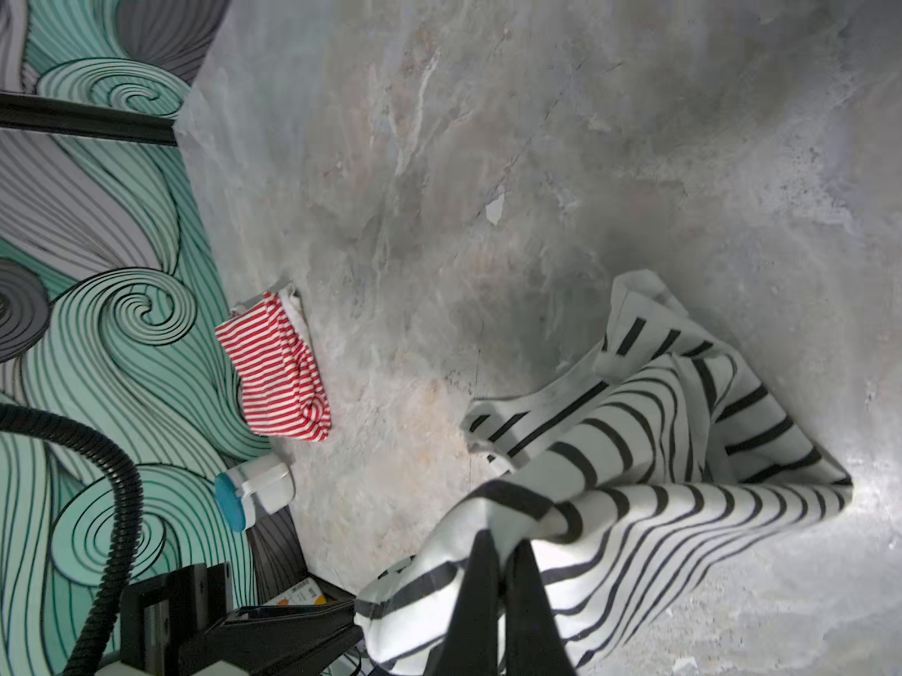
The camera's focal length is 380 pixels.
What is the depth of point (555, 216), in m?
0.244
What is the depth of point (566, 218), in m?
0.239
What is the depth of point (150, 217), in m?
0.599
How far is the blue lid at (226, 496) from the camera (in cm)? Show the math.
Actual size ≈ 8.5 cm
Edge pixels: (218, 475), (240, 531)
Size in the image = √((240 − 218)² + (531 − 475)²) = 60 px
Distance = focal length × actual size / size in the image = 380 × 8.5 / 60 = 53.8 cm
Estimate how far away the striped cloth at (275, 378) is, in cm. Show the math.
Actual size ≈ 16.7 cm
Edge pixels: (254, 306), (292, 436)
Size in the image = √((292 − 254)² + (436 − 306)²) = 135 px
Distance = focal length × actual size / size in the image = 380 × 16.7 / 135 = 47.0 cm
